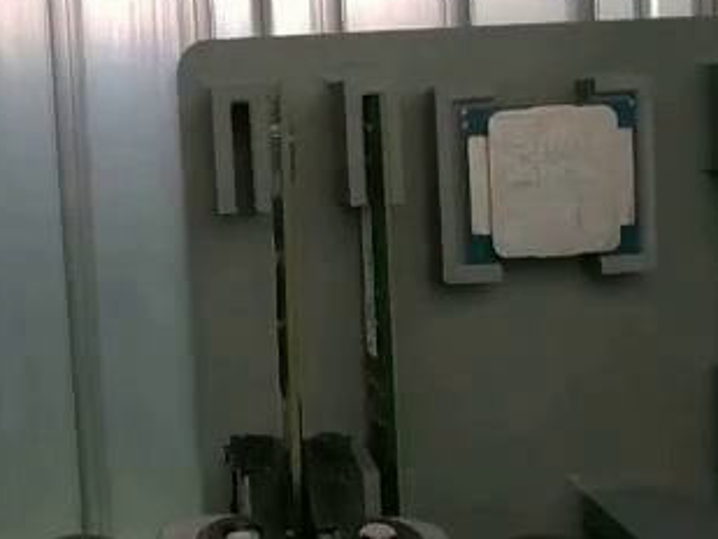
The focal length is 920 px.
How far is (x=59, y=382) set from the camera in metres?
0.271

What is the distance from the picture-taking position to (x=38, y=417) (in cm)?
27.2

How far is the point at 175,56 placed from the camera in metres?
0.264

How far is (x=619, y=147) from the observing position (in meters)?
0.273

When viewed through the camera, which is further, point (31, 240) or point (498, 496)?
point (498, 496)

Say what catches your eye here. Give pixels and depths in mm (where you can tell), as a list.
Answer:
- ram (284, 275)
- grey holder tray (528, 405): 292 mm

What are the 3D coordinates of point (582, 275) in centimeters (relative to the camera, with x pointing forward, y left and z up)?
(28.9, -6.7, -0.1)

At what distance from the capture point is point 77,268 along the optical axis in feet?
0.886

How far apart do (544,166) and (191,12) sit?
0.370ft

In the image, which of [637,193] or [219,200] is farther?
[637,193]

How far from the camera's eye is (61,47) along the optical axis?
261 mm

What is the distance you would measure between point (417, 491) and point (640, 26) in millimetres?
157

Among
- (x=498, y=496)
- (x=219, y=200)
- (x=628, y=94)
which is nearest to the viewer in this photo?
(x=219, y=200)

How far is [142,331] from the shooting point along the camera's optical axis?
27.3 centimetres

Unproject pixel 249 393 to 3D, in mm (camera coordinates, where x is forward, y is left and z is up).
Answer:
(277, 33, -37)

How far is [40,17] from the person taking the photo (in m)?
0.257

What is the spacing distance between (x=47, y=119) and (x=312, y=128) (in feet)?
0.259

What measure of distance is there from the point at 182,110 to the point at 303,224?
0.049m
